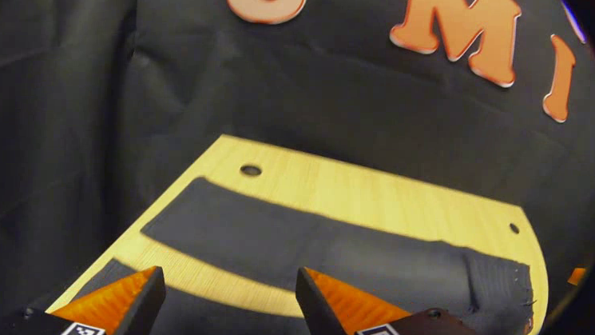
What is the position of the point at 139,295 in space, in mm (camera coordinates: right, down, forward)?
(-69, 70, 89)

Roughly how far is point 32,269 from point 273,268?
740 millimetres

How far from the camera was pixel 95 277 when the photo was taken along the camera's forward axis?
237mm

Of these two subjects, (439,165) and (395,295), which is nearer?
(395,295)

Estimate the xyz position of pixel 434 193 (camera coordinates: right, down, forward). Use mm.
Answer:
(387, 79, 641)

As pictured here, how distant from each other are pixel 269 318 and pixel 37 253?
27.90 inches

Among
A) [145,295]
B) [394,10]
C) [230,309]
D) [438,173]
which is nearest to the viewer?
[145,295]

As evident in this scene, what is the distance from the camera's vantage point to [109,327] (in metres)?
0.06

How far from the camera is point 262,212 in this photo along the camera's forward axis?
0.45 metres

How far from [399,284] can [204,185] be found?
1.351 ft

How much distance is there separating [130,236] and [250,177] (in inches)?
11.18

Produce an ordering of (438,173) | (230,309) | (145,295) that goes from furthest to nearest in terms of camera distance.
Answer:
(438,173) → (230,309) → (145,295)

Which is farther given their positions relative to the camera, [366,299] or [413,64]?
[413,64]

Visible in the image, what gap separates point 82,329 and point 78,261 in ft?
2.90

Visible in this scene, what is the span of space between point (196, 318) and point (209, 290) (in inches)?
1.99

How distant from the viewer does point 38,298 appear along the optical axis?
0.40m

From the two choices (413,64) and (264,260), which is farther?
(413,64)

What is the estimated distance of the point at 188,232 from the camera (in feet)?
1.21

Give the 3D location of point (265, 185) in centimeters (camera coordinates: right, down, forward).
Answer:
(-6.5, 4.3, 52.7)

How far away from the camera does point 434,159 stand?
0.65 meters

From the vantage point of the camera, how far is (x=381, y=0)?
18.26 inches

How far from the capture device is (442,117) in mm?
584

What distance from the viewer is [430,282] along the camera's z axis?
0.34 metres
